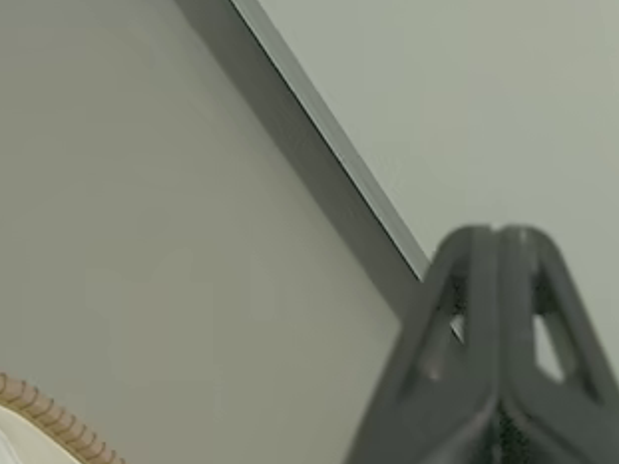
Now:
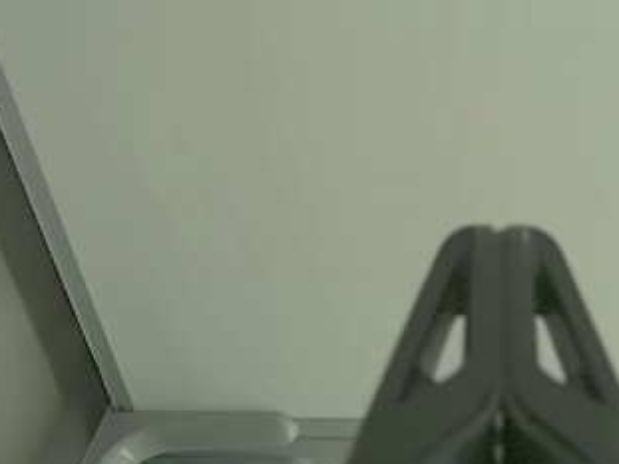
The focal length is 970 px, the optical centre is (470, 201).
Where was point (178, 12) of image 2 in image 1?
[487, 47]
